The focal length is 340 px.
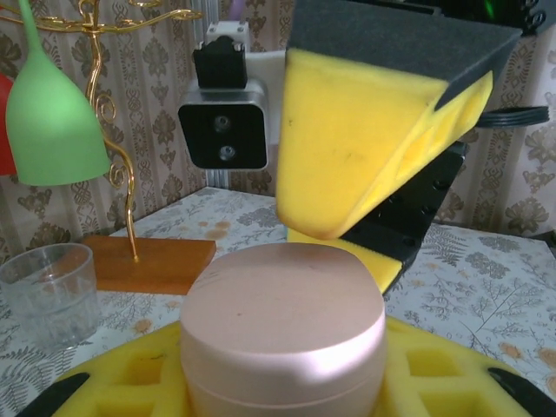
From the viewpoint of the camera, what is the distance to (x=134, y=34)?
60.3 cm

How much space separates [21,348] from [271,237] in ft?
1.193

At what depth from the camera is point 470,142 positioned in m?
0.624

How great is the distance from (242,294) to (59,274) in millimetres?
405

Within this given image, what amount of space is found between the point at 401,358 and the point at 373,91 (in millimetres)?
51

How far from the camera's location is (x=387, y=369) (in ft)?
0.197

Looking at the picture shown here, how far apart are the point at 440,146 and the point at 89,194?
0.607m

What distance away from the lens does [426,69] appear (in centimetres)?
6.7

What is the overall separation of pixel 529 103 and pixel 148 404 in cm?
70.8

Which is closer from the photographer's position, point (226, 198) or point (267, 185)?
point (226, 198)

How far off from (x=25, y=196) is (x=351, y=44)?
0.556 metres

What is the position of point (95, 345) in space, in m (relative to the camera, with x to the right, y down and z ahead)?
(-0.198, 0.146, 0.359)

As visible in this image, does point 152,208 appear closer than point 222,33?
No

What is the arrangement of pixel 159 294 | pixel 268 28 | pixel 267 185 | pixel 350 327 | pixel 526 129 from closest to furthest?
pixel 350 327 → pixel 159 294 → pixel 526 129 → pixel 268 28 → pixel 267 185

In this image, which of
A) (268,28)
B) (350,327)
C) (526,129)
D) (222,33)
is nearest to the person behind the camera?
(350,327)

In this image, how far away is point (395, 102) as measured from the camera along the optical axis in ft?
0.211

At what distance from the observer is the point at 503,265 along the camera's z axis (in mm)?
506

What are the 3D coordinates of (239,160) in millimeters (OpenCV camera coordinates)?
(-22, -26, 178)

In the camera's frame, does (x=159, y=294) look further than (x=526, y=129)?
No

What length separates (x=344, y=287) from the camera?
68 mm

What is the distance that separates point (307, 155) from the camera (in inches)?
2.82

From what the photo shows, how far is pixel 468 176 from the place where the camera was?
0.646 meters

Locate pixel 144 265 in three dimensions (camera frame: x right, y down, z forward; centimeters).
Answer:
(-19.3, 8.0, 47.8)
